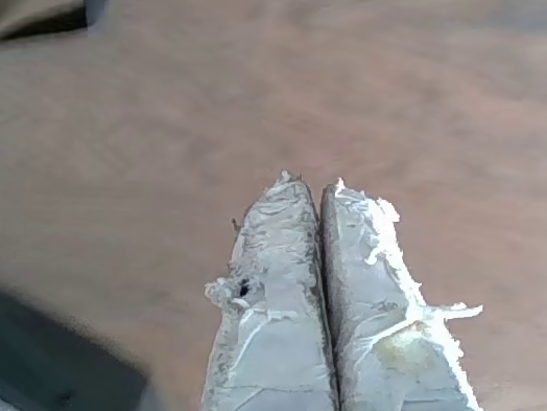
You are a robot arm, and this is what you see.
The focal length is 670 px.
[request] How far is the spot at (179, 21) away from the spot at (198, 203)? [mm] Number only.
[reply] 147
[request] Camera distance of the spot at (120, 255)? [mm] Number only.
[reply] 584
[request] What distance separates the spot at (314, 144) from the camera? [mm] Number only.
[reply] 555
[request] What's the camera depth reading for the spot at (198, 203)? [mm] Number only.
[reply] 570
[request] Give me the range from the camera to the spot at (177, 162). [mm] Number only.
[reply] 561
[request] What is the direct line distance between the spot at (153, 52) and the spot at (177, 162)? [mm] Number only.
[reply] 89
